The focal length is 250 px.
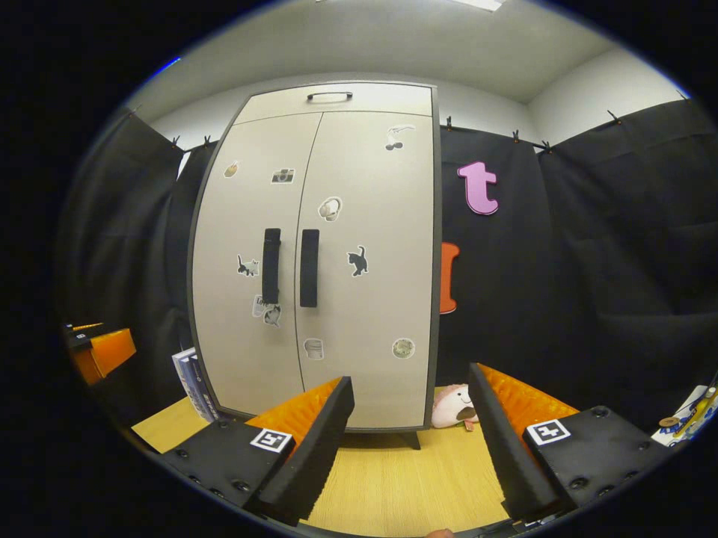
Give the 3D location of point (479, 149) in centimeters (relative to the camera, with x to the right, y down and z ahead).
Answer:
(56.1, -68.9, 93.6)

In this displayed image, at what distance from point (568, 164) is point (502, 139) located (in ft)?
1.323

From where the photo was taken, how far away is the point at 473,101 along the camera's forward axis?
132.2cm

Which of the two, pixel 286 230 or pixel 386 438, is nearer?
pixel 286 230

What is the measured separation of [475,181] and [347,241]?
0.815 metres

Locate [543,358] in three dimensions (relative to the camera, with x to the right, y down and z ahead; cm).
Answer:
(82.4, 47.5, 78.5)

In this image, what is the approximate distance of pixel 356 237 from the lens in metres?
0.443

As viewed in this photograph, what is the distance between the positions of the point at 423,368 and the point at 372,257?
0.277 metres

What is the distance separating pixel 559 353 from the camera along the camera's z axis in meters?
0.698

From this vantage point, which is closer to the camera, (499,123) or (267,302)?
(267,302)

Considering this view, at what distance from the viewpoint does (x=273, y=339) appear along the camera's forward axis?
1.516ft

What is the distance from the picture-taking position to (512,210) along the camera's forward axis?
901mm

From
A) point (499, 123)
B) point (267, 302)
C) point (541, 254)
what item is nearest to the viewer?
point (267, 302)

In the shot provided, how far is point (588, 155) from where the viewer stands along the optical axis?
546 mm

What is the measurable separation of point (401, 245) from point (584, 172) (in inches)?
37.92

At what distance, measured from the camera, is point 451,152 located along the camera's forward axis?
941mm

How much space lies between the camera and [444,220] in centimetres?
92.1

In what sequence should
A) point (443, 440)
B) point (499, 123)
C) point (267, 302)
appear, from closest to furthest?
point (267, 302) → point (443, 440) → point (499, 123)

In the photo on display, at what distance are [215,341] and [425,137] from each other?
707 millimetres

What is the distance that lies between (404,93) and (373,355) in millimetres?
708

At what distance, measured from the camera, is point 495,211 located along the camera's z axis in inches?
35.74

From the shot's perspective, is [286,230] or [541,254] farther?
[541,254]

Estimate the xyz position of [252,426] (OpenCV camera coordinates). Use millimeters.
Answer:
(-56, 81, 81)
